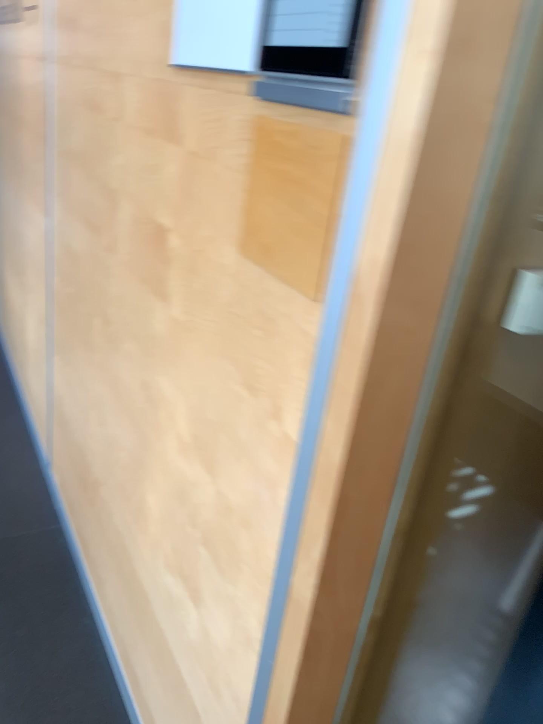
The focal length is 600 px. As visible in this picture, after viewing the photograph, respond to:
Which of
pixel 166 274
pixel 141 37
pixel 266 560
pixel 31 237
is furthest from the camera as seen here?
pixel 31 237

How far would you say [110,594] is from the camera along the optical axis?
1.62m

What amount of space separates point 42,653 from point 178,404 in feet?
3.60

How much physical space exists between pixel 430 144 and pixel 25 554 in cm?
202

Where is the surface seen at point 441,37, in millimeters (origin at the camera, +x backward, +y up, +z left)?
(-518, 274, -148)

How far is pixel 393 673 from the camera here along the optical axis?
1039mm

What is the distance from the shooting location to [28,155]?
2.28m

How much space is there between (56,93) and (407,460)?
5.06ft

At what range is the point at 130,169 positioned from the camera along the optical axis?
1.28 m

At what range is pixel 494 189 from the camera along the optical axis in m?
0.60

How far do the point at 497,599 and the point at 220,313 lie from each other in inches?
30.6

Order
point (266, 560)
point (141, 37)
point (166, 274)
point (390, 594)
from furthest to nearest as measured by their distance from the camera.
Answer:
point (141, 37) → point (166, 274) → point (390, 594) → point (266, 560)

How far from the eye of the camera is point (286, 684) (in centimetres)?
82

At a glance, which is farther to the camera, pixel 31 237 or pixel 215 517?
pixel 31 237

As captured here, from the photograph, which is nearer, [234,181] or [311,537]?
[311,537]

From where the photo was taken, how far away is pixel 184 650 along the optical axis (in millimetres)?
1208

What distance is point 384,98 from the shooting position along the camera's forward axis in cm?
59

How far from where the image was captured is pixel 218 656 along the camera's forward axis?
1.05 metres

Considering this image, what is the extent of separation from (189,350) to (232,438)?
21cm

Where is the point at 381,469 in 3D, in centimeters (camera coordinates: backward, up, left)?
(-71, -14, -13)

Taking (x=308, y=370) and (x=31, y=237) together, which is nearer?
(x=308, y=370)

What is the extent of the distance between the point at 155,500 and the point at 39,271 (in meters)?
1.44

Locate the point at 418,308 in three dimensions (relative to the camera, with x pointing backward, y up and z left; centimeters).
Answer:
(-62, 5, -15)
